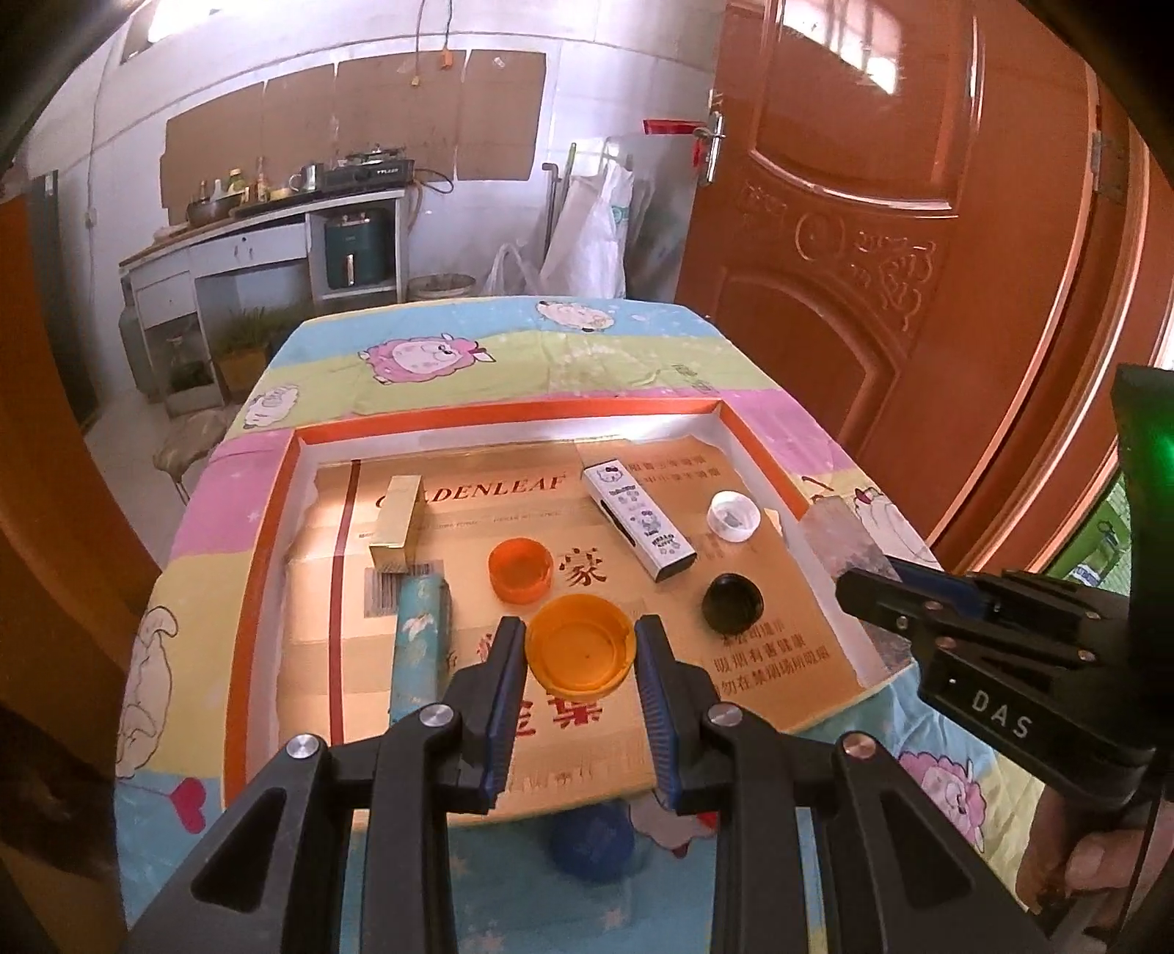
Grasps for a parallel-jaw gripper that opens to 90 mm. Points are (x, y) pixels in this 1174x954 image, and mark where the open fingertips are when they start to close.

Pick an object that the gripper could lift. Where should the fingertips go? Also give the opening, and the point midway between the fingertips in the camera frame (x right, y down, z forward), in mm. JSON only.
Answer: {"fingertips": [[468, 575], [576, 578]], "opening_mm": 52, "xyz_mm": [-29, 31, 213]}

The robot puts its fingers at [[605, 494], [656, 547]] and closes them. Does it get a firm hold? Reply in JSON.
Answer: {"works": false, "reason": "too_narrow"}

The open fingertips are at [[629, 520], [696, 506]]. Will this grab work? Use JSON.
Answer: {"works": false, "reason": "finger_hits_object"}

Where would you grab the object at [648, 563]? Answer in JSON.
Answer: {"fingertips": [[574, 478], [671, 587]]}

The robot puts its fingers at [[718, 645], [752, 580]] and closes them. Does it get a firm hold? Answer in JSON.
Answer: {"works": true}

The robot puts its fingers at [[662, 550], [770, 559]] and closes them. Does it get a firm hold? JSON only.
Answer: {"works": false, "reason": "misses"}

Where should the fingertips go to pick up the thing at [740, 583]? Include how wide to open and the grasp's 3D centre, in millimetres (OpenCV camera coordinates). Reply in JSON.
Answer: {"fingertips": [[667, 600], [784, 605]], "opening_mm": 66, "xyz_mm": [74, 46, 217]}

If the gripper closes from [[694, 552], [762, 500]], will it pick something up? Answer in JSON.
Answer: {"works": false, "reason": "blocked"}

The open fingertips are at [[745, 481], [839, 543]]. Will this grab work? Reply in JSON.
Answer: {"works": false, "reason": "misses"}

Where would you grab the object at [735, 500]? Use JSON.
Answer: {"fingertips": [[692, 503], [768, 543]]}

